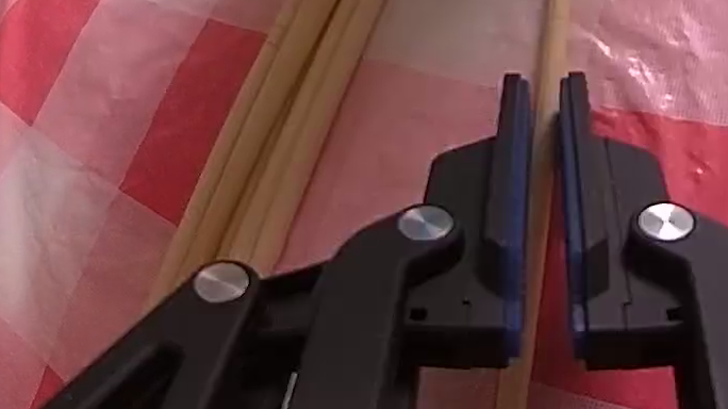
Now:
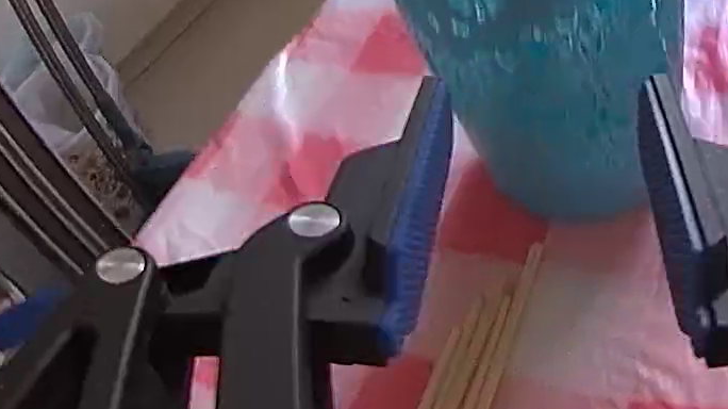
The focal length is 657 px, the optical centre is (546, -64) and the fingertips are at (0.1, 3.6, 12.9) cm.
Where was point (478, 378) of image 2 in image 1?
[326, 44]
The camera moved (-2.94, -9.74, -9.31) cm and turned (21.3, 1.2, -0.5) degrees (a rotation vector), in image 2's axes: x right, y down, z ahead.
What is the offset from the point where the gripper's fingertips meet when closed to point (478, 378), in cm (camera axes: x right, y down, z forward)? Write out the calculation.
Match in image 1: (326, 44)
Lens distortion: noticeable, but triangulation still works here
With the camera's turn undone = (326, 44) rotated by (-21.3, -1.2, 0.5) degrees = (275, 325)
Shift in x = 275 - 478 = -203 px
Pixels from centre = 275 - 546 = -271 px
Depth = (focal length * move right - pixels from centre * move ahead) / shift = (657 * (-2.94) - (-271) * (-9.31)) / (-203) = (-1931.58 - 2523.01) / (-203) = -4454.59 / (-203) = 21.9 cm
Right of the camera ~ -2.8 cm
Down from the camera ~ 17.8 cm
From the fingertips = (right, down, depth) - fingertips = (-2.8, 17.8, 21.9) - (0.1, 3.6, 12.9) = (-2.9, 14.2, 9.0) cm
Would closing now pinch that exact spot? no
